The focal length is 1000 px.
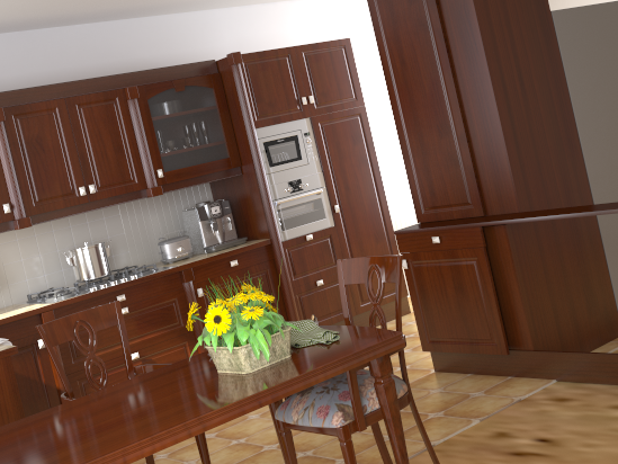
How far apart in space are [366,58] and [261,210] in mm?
1984

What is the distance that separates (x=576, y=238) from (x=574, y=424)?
1.26 m

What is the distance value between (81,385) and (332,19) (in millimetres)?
3506

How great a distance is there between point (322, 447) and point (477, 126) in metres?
1.73

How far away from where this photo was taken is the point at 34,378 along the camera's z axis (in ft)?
18.2

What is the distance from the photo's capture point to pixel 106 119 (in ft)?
19.7

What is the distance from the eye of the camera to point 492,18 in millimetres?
4831

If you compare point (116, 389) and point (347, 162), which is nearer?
point (116, 389)

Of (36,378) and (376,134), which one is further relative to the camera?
(376,134)

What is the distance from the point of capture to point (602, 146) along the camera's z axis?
5.27 meters

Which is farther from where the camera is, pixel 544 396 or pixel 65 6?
pixel 65 6

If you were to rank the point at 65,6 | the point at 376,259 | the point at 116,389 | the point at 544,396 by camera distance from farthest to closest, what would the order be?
the point at 65,6 → the point at 544,396 → the point at 376,259 → the point at 116,389

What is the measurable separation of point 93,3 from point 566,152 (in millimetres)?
2865

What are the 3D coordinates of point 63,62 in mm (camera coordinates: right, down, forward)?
(-1569, -1086, 6365)

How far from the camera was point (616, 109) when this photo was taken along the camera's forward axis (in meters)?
5.37

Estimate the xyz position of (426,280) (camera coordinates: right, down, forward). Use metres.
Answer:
(0.62, 0.25, 5.23)

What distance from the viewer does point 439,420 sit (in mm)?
4571

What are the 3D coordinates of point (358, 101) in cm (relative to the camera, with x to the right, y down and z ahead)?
(35, -93, 702)

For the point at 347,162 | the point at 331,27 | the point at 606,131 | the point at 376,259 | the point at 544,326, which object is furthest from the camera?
the point at 331,27

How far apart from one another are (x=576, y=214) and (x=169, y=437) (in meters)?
2.45

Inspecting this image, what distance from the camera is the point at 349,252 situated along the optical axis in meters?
6.90

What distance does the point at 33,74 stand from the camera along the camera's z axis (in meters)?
6.24

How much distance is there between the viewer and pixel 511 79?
4.88 meters
